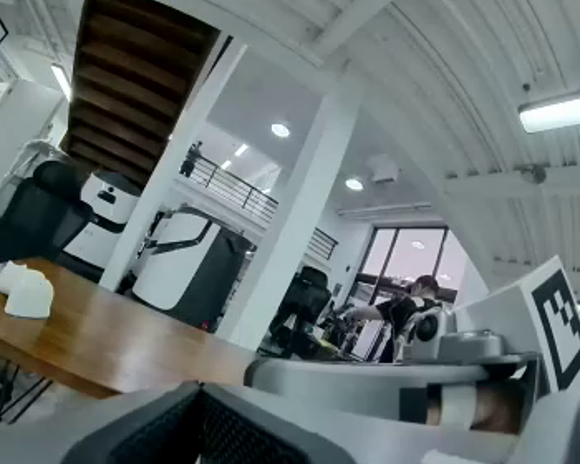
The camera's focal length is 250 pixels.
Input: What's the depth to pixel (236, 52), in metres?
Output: Pixel (236, 52) sits about 1.793 metres away.
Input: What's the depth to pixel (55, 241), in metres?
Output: Pixel (55, 241) sits about 0.813 metres away.
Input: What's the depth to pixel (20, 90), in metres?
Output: Pixel (20, 90) sits about 1.961 metres away.
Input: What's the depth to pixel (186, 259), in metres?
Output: Pixel (186, 259) sits about 1.713 metres away.
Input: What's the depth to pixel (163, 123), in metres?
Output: Pixel (163, 123) sits about 2.502 metres away.
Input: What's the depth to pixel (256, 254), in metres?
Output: Pixel (256, 254) sits about 1.736 metres away.
